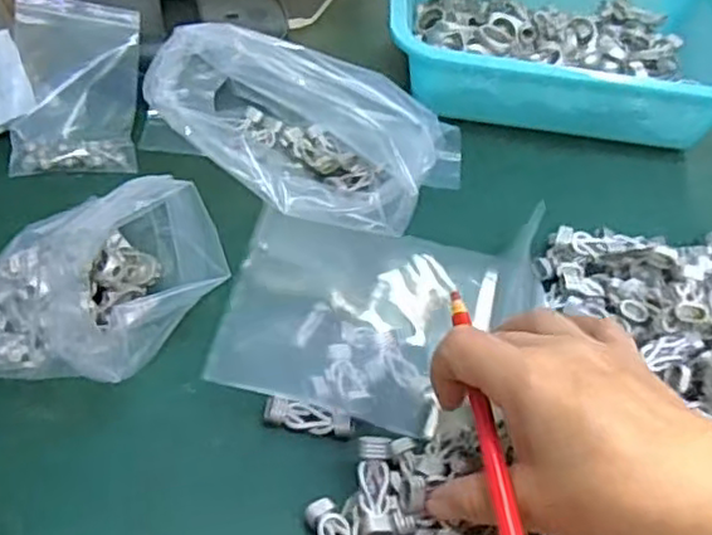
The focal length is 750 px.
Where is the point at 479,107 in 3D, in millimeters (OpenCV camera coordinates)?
(91, -117, 549)

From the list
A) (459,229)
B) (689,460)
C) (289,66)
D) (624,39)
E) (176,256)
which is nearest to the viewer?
(689,460)

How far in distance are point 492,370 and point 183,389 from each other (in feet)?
0.557

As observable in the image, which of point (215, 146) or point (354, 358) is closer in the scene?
point (354, 358)

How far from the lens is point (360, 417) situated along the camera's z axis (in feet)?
1.228

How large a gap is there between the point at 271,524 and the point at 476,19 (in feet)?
1.435

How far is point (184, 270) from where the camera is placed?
39.4 cm

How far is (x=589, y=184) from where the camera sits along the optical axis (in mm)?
556

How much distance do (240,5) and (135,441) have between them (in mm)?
356

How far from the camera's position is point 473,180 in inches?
20.85

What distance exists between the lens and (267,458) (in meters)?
0.372

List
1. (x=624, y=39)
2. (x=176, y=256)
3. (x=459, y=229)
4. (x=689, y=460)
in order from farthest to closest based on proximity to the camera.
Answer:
(x=624, y=39) → (x=459, y=229) → (x=176, y=256) → (x=689, y=460)

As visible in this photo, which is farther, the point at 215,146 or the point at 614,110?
the point at 614,110

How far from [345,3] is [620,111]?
10.56 inches

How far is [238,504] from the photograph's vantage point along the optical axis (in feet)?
1.172

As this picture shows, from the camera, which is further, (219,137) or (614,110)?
(614,110)

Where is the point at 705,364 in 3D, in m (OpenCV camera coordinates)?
(0.171, 0.048, 0.372)

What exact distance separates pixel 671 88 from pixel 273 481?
0.391 meters

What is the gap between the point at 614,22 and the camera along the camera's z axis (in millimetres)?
631

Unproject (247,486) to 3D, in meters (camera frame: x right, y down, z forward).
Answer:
(-0.053, 0.106, 0.362)

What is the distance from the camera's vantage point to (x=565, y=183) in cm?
55.1

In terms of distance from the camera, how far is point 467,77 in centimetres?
53.2

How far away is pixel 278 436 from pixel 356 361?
58 mm
